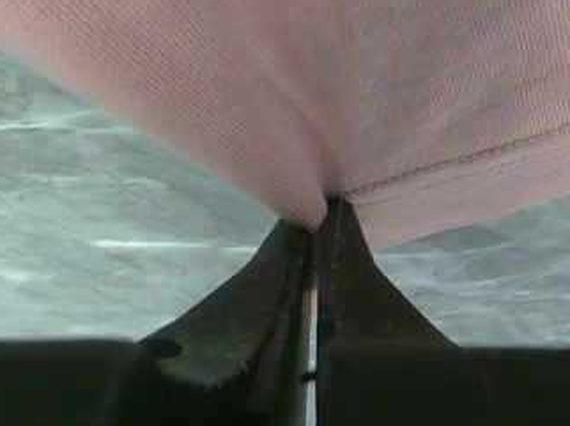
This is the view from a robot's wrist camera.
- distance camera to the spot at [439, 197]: 0.15 meters
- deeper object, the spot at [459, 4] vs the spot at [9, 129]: The spot at [9, 129]
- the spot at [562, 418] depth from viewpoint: 0.03 meters
